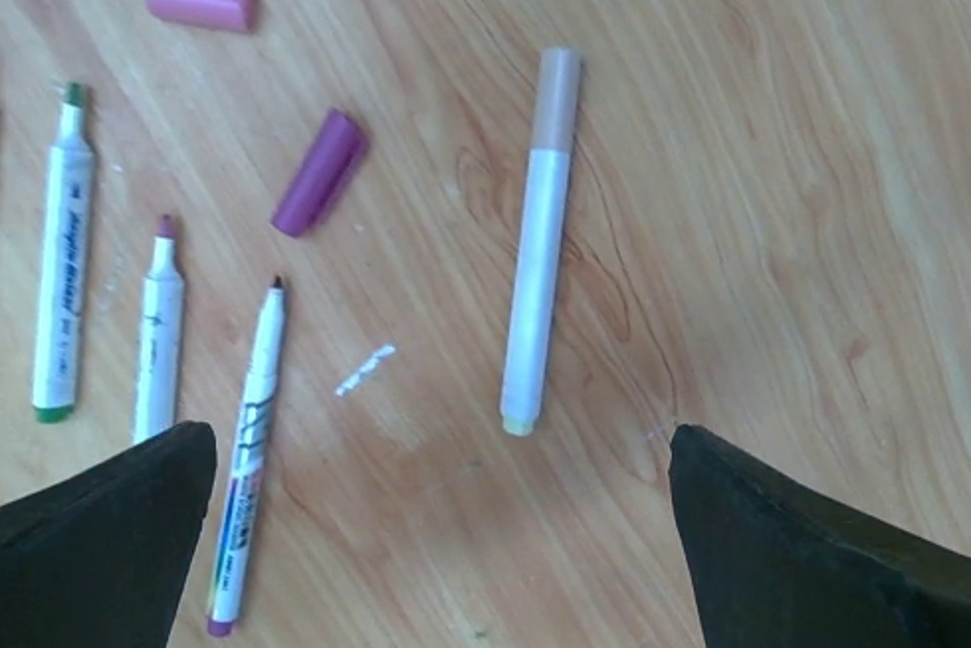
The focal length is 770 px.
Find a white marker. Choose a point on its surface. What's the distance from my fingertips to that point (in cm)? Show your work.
Where the fingertips would meet: pixel (438, 445), depth ≈ 14.9 cm
White marker: pixel (559, 62), depth ≈ 23.2 cm
Ahead = object depth − fingertip depth = 23.2 − 14.9 = 8.3 cm
Right of the fingertips ≈ 3.3 cm
Down from the fingertips ≈ -10.5 cm
Distance = √(ahead² + right² + down²) = √(8.3² + 3.3² + (-10.5)²) = 13.8 cm
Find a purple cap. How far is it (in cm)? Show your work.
Pixel: (339, 149)
Opposite edges: (291, 234), (353, 121)
Size in the image = √((353 − 291)² + (234 − 121)²) = 129 px
Actual size ≈ 4.0 cm
Depth = focal length × actual size / size in the image = 770 × 4.0 / 129 = 23.9 cm
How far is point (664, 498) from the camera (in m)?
0.271
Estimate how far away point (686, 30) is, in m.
0.239
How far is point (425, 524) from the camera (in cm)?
27.5
